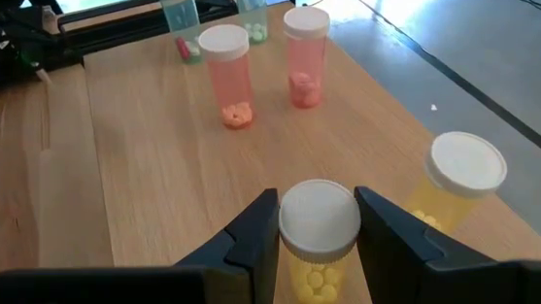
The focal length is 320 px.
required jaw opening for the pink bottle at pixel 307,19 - 0.9 inches
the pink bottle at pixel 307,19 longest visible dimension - 2.5 inches
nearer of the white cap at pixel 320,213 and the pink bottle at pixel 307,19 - The white cap
